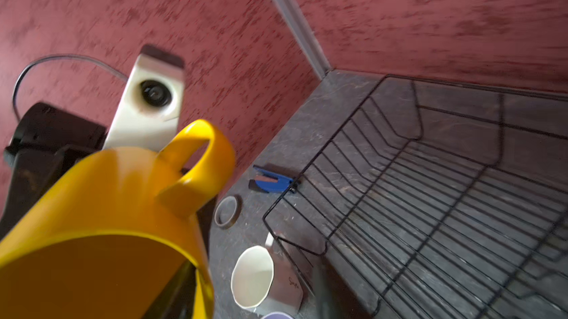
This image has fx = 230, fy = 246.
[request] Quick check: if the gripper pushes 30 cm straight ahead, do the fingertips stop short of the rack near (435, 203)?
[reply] No
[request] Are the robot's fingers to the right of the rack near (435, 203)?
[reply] No
